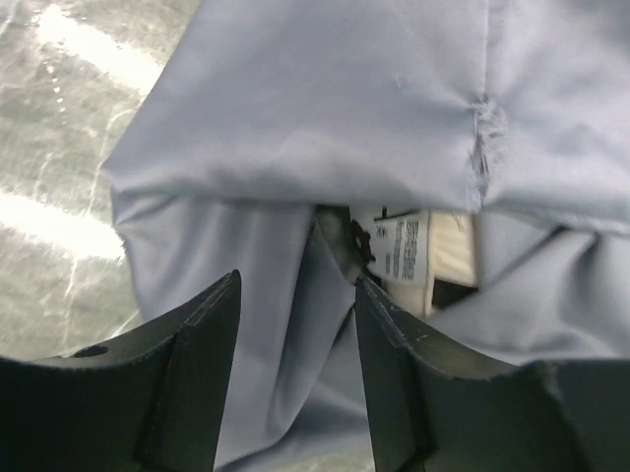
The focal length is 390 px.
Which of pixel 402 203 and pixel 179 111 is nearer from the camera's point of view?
pixel 402 203

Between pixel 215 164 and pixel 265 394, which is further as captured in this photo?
pixel 265 394

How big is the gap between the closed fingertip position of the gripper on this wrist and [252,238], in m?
0.051

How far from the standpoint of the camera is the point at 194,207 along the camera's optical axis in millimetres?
196

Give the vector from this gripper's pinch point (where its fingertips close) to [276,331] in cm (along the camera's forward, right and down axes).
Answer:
(4.0, -1.2, 2.8)

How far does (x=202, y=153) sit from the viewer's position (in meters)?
0.147

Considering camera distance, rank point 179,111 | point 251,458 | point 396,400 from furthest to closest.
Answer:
1. point 251,458
2. point 179,111
3. point 396,400

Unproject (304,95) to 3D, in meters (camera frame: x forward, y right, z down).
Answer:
(0.140, -0.003, -0.052)

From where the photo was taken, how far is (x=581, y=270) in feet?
0.516

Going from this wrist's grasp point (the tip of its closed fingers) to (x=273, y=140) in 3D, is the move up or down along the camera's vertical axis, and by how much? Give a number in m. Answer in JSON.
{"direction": "up", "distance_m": 0.053}

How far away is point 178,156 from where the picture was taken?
5.97 inches

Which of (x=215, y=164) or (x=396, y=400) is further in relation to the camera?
(x=215, y=164)

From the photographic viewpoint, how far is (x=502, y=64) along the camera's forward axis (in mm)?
127

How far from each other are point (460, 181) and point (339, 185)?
40mm

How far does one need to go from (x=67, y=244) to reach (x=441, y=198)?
0.580 feet

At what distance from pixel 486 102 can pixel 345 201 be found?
0.057 m

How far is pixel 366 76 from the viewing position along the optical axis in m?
0.134

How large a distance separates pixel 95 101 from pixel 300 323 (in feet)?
0.480

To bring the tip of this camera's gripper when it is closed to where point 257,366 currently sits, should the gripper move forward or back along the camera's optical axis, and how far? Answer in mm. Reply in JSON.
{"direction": "forward", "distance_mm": 39}

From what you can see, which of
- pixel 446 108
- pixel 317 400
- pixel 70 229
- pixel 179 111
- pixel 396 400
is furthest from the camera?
pixel 317 400

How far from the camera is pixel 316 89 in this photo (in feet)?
0.455

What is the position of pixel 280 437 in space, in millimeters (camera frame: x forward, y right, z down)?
(205, -18, 107)

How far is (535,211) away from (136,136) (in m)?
0.165

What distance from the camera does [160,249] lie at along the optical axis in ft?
0.668

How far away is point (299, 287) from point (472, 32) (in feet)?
0.438

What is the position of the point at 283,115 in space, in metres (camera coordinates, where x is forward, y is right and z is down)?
(0.140, -0.011, -0.045)

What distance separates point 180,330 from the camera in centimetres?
9.0
